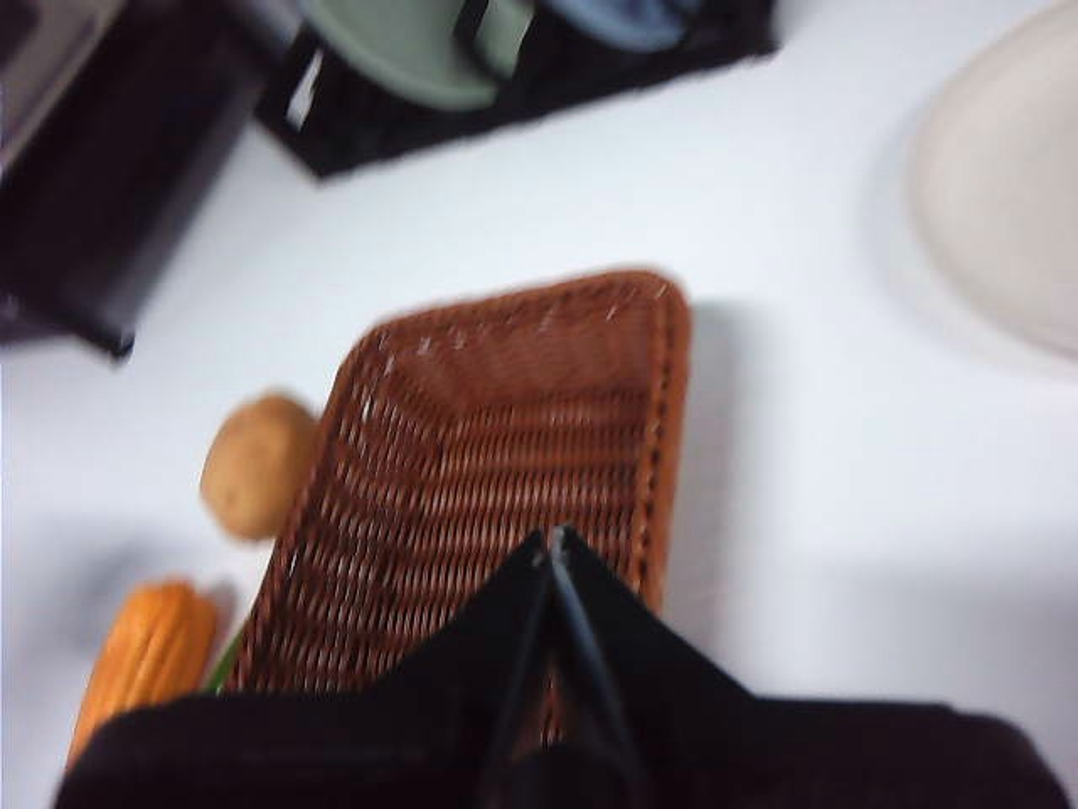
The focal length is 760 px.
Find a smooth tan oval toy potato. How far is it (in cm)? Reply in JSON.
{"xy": [263, 445], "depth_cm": 42.2}
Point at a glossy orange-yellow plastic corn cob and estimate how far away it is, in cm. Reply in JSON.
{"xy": [152, 661], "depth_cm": 38.7}
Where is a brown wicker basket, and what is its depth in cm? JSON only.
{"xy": [484, 422], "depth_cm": 40.9}
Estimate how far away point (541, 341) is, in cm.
36.8
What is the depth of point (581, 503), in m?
0.353
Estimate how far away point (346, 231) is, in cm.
60.7
